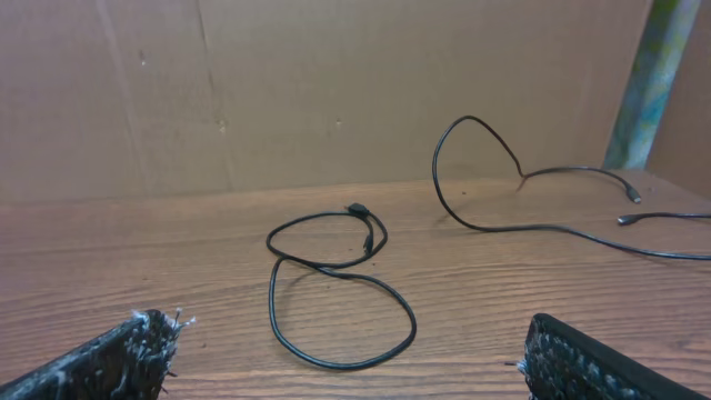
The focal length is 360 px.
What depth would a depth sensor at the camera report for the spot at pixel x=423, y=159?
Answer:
62.8 centimeters.
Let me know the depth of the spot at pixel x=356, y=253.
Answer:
44.8 centimeters.
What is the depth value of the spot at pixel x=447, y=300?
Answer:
36.5 centimeters.
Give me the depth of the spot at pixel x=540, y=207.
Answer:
53.2 centimeters.
